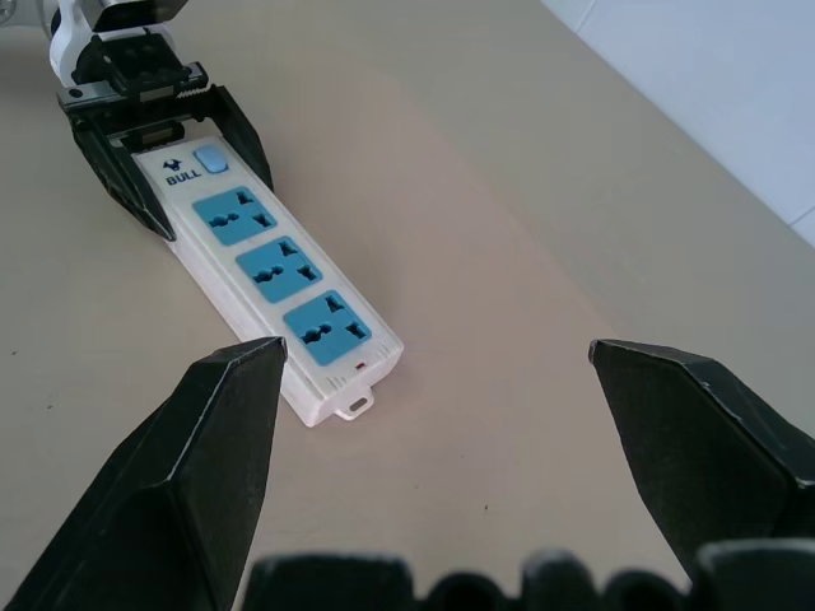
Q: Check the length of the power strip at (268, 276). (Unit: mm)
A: 179
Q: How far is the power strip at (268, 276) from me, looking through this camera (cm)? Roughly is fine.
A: 25
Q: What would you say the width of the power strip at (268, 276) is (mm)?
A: 61
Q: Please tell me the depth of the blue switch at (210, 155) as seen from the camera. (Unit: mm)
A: 278
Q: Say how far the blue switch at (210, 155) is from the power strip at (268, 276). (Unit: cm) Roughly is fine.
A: 8
